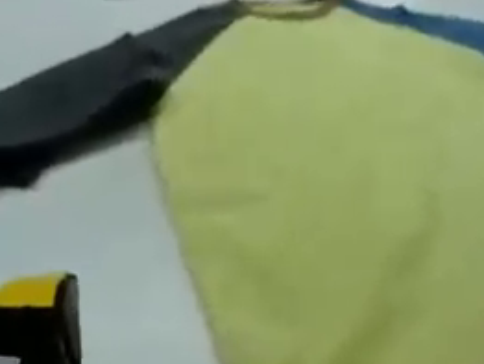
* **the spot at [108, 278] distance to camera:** 0.196 m
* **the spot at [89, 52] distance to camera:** 0.347 m
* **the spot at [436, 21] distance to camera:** 0.426 m
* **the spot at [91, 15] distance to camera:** 0.410 m
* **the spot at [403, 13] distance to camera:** 0.429 m
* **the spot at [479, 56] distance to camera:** 0.350 m
